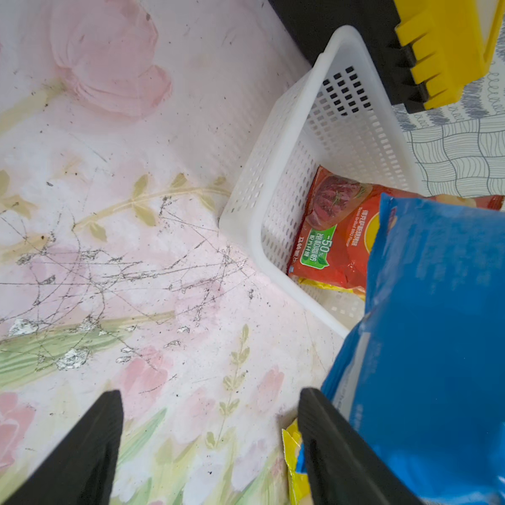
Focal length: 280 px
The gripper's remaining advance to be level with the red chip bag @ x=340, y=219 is 11 in.
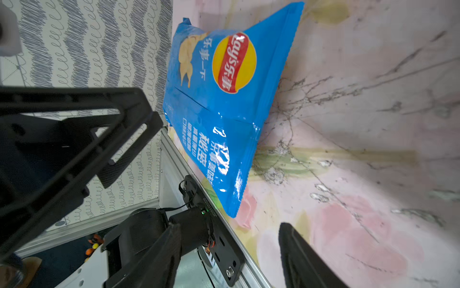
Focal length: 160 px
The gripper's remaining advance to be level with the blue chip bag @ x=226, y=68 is 3 in.
